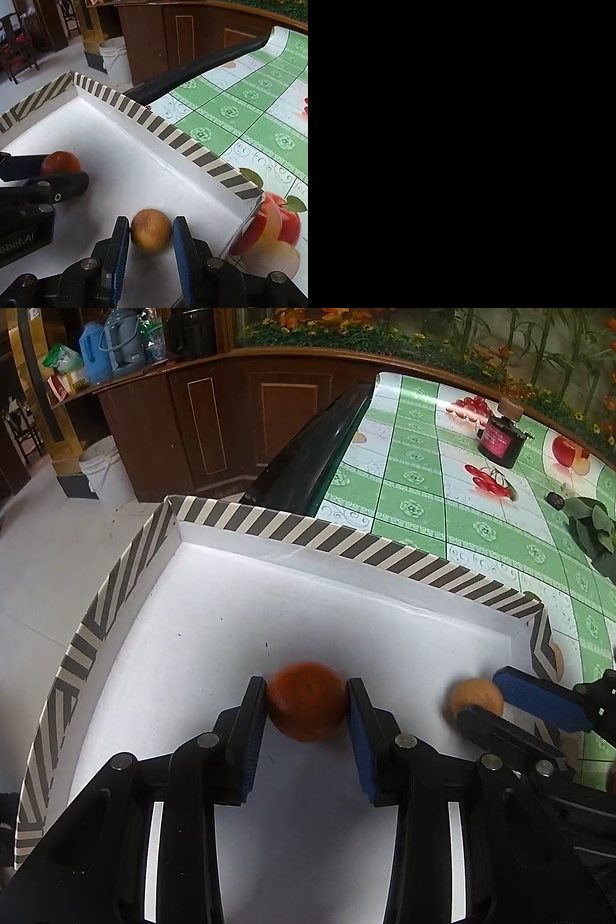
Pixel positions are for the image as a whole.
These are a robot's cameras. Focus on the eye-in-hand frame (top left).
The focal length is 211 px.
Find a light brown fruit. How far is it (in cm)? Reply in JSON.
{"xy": [151, 230], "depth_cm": 11.0}
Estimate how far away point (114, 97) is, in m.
0.178
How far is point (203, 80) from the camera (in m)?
0.248
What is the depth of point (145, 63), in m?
1.379
